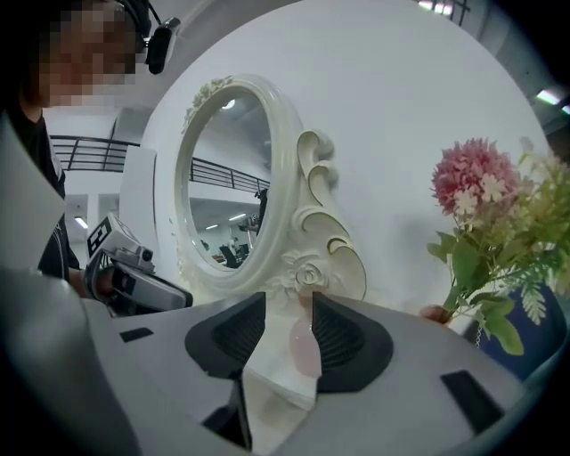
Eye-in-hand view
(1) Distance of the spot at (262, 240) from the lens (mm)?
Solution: The depth is 241 millimeters.
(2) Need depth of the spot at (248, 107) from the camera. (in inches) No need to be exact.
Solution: 11 inches.
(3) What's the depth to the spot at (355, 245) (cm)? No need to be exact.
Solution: It's about 18 centimeters away.
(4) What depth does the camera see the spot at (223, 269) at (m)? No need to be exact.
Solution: About 0.35 meters.
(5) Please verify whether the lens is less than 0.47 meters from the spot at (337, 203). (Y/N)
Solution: Y
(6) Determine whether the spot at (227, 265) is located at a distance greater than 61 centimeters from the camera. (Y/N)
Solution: N
